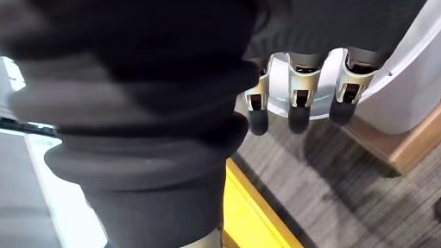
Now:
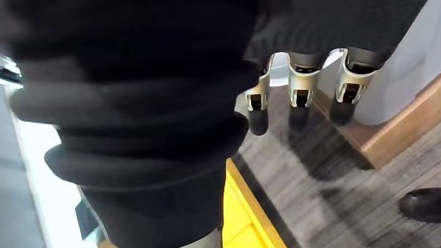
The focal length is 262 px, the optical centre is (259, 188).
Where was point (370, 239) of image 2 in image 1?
out of view
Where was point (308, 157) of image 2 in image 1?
[328, 171]
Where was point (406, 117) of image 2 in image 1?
[432, 121]
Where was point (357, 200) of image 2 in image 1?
[387, 209]
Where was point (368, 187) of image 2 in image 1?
[396, 196]
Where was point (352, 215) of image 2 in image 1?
[383, 226]
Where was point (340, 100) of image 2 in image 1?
on the gripper
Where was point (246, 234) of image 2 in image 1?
out of view
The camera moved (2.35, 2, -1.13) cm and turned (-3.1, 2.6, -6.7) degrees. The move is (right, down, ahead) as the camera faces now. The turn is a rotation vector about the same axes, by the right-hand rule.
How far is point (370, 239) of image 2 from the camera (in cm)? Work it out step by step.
Same point in image 1: out of view, so can't triangulate
Estimated depth ≈ 59.2 cm
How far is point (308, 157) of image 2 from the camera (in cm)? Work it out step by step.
Same point in image 1: (328, 171)
Lens distortion: small
Without the rotation = (328, 171) rotated by (3.1, -2.6, 6.7) degrees = (318, 164)
Parallax in x = 318 − 308 = 10 px
Pixels from centre = 318 − 259 = 59 px
Depth = (focal length × move right − pixels from centre × move ahead) ÷ parallax = (262 × 2.35 − 59 × (-1.13)) ÷ 10 = (615.7 − (-66.67)) ÷ 10 = 682.37 ÷ 10 = 68.2 cm
